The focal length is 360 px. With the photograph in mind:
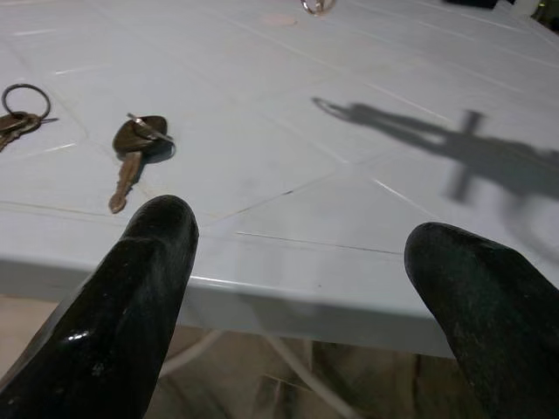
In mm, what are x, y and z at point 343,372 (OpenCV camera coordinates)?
(144, 395, 853)

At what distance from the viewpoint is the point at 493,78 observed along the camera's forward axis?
35.7 centimetres

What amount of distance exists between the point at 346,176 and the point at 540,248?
111 millimetres

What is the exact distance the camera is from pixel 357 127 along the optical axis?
0.267 metres

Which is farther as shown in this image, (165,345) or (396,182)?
(396,182)

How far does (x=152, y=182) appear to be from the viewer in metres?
0.208

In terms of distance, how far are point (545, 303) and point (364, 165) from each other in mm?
176

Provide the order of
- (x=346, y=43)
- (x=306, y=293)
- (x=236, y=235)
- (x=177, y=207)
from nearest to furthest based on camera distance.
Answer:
(x=177, y=207) < (x=306, y=293) < (x=236, y=235) < (x=346, y=43)

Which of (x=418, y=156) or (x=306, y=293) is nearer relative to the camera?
(x=306, y=293)

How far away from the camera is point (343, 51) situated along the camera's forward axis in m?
0.381

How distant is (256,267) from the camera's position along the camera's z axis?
6.69 inches

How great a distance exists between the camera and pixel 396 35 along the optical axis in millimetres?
434

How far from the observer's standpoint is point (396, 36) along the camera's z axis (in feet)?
1.413

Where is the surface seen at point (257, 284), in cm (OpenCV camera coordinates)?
(-1.2, 3.5, 16.3)

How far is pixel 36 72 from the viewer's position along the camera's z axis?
30.1 centimetres

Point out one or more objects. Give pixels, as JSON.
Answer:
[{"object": "small metal key ring", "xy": [318, 6]}]

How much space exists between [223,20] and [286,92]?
0.653 ft

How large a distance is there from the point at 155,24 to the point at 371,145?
31.0 centimetres
